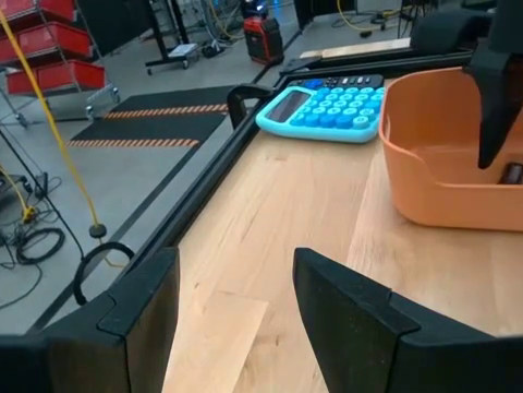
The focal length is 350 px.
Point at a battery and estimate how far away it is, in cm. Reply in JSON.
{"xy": [260, 28], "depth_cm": 305.8}
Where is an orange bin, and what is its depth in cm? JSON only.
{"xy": [450, 194], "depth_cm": 25.2}
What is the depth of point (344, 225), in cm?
31.6
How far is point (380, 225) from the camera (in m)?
0.304
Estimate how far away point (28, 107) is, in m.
3.858
